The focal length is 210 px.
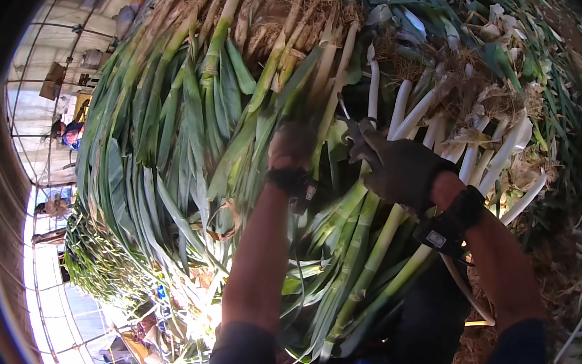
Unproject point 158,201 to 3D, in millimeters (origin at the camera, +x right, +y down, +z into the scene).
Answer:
(-305, 40, 418)

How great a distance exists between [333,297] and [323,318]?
5.2 centimetres

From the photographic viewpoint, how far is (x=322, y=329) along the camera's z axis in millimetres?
341

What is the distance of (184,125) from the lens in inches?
15.53

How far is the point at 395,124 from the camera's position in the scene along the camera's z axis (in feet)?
1.177

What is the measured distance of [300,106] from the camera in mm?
448

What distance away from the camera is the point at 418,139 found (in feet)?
1.168

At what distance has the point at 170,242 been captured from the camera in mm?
476

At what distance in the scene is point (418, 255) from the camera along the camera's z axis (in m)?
0.284

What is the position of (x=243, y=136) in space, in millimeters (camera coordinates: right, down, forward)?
(-99, -93, 426)

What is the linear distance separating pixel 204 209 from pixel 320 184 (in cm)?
27.1

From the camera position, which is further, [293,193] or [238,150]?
[238,150]

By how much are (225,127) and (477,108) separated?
20.15 inches

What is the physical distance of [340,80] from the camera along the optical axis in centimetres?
42.0

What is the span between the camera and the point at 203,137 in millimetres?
405

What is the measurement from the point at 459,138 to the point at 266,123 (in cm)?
36.0

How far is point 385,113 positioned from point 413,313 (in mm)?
419

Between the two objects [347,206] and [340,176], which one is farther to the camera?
[340,176]

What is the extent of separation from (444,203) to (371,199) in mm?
175

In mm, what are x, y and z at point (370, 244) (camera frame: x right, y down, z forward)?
(141, 112, 353)
